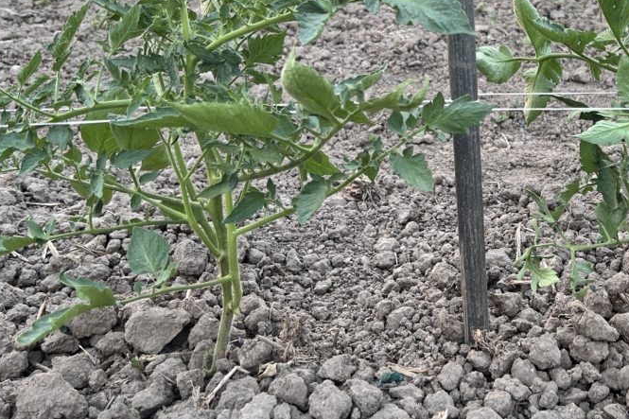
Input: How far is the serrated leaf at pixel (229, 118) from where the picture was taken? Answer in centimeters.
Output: 104.9 cm
